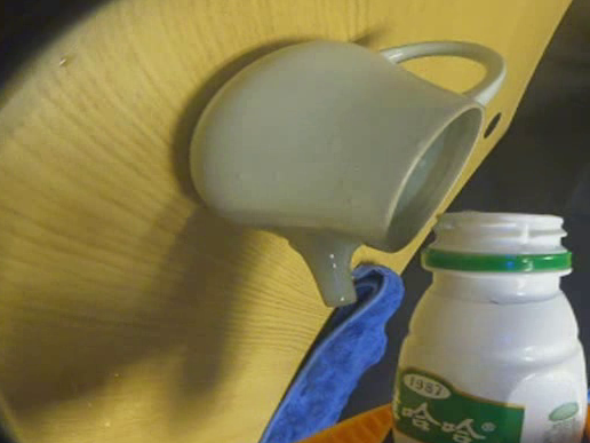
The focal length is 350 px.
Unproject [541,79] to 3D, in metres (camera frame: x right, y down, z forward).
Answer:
(0.388, -0.330, 0.465)

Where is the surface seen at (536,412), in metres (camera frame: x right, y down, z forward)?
(0.056, 0.054, 0.057)

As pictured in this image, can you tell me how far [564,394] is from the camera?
5.7cm

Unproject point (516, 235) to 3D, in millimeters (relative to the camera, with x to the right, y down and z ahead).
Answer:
(54, 3, 73)

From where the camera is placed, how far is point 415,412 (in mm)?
79

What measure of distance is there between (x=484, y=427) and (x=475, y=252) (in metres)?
0.052

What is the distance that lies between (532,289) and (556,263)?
10 millimetres

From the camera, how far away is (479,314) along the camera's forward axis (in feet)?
0.237

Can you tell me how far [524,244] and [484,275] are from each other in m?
0.014

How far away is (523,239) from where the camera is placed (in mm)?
72

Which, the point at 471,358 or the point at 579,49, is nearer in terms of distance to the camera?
the point at 471,358

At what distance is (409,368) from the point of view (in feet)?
0.271

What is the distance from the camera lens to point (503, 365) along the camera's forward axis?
6.4 centimetres

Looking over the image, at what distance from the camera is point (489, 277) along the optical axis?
2.84 inches

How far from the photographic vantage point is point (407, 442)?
0.083 meters

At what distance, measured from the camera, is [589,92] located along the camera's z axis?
16.30 inches

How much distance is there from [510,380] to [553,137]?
606 mm

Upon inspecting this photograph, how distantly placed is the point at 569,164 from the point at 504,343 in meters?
0.596

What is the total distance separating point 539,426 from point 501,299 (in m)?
0.042
